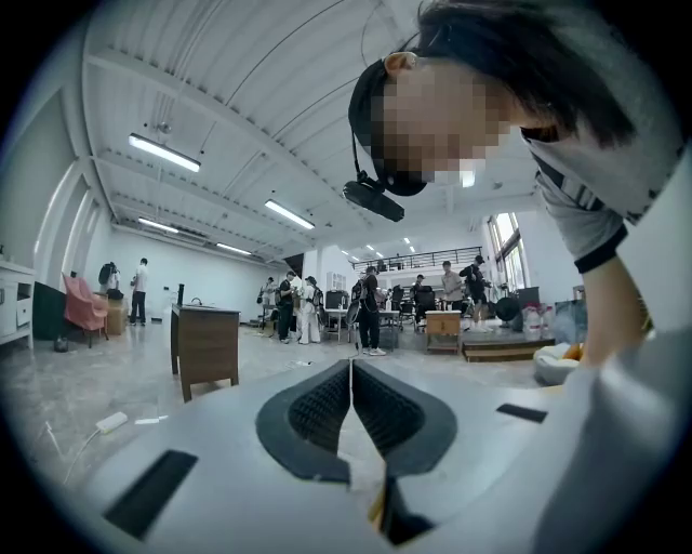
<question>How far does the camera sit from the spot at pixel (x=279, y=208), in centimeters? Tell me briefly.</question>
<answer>Depth: 275 centimetres.</answer>
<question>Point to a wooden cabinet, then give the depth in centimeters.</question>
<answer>(x=207, y=347), 93 centimetres</answer>
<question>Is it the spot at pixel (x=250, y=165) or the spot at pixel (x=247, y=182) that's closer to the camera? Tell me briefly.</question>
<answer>The spot at pixel (x=250, y=165) is in front.</answer>
